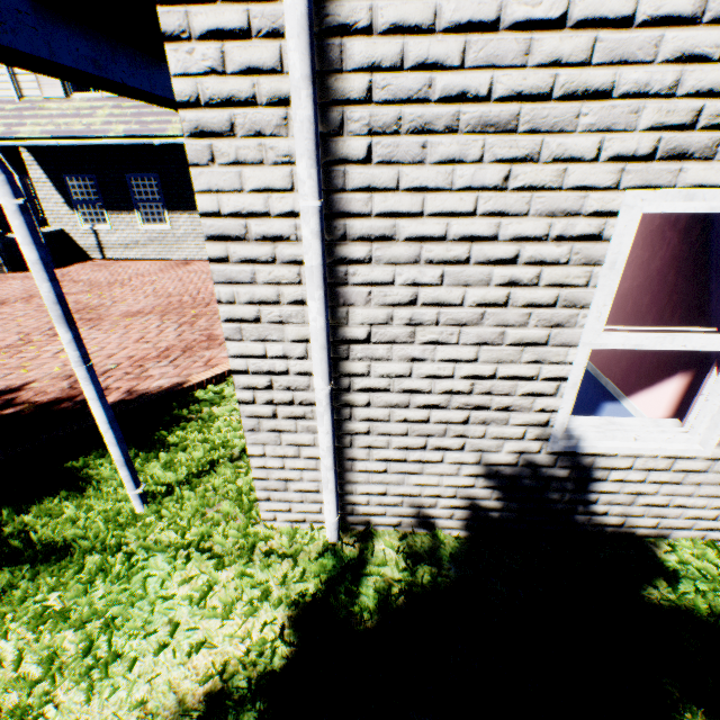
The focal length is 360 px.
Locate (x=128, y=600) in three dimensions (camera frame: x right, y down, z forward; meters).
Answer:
(-1.66, 1.72, 2.58)

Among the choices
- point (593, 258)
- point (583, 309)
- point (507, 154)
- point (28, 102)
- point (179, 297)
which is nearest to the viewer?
point (507, 154)

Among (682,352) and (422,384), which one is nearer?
(422,384)

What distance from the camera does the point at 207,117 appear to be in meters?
1.66

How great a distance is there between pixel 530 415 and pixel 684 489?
4.37 ft

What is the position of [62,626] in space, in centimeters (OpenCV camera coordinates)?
(-200, 178, 241)

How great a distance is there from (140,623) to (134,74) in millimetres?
4047

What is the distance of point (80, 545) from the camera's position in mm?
2816

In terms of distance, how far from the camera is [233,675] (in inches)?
85.3

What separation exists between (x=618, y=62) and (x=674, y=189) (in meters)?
0.62

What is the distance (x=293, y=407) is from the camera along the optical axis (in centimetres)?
240

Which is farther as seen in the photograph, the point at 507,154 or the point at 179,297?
the point at 179,297

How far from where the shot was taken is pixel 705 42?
1.44m

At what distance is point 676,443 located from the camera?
2.40 m

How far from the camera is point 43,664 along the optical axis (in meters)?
2.22

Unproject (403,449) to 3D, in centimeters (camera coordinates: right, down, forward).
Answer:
(30, 63, 252)

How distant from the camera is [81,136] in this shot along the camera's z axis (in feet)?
31.1

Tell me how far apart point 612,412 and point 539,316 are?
3302 millimetres

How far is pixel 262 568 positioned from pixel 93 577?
117 cm

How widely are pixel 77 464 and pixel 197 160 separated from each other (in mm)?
3168

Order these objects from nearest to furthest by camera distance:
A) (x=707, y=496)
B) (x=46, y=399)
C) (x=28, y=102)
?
1. (x=707, y=496)
2. (x=46, y=399)
3. (x=28, y=102)

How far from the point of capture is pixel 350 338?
2139 millimetres

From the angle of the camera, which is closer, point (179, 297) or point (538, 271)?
point (538, 271)
